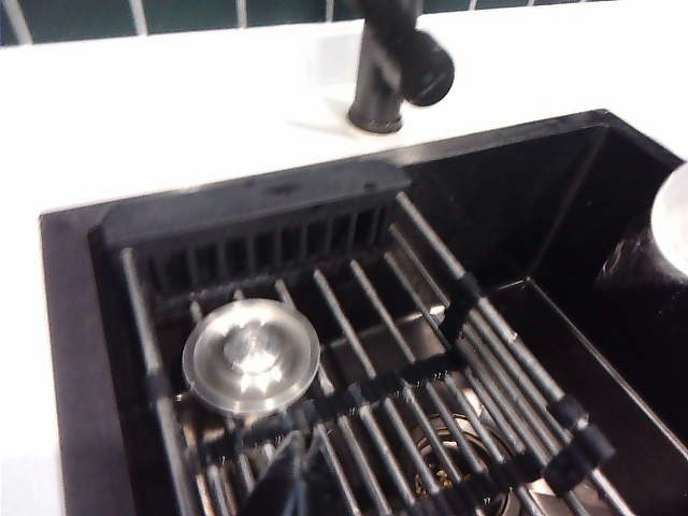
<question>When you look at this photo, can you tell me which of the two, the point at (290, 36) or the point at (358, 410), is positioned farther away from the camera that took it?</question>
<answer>point at (290, 36)</answer>
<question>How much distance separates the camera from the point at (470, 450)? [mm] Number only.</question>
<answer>297</answer>
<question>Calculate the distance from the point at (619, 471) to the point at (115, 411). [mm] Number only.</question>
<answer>431</answer>
